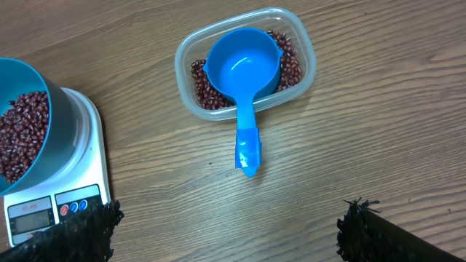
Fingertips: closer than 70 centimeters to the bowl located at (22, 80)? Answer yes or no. yes
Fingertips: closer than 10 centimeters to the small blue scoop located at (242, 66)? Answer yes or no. no
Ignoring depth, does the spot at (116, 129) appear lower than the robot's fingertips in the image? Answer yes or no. no
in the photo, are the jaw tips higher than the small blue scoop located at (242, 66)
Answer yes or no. no
